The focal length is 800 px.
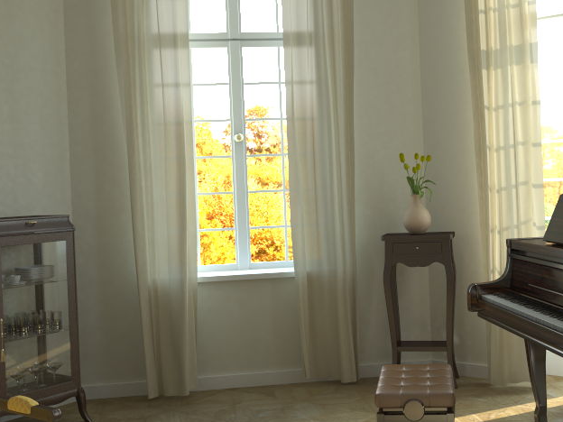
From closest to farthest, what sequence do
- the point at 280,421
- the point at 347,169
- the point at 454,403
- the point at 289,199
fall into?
the point at 454,403 < the point at 280,421 < the point at 347,169 < the point at 289,199

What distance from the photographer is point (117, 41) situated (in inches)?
231

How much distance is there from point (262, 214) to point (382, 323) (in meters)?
1.29

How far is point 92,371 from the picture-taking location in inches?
240

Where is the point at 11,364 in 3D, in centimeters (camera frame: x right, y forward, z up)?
(-164, 505, -94)

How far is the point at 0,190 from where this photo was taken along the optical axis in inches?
221

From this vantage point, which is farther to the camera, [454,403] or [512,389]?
[512,389]

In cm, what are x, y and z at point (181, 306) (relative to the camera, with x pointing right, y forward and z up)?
(-71, 584, -68)

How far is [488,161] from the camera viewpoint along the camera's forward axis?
18.7 ft

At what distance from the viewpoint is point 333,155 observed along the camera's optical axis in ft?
19.6

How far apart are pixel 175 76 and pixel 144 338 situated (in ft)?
6.25

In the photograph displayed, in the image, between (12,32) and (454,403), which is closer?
(454,403)

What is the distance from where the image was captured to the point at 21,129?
18.8 ft

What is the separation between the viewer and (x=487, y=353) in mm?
5757

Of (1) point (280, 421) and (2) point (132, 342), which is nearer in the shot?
(1) point (280, 421)

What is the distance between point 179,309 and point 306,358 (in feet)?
3.29

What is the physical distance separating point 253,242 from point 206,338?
86 centimetres

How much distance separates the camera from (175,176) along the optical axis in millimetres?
5875

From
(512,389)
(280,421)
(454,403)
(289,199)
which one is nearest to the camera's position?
(454,403)

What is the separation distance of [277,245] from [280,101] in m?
1.16

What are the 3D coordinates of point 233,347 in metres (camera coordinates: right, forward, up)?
(-0.36, 6.16, -1.04)

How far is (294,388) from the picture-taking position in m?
6.04

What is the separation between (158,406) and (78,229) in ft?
4.66
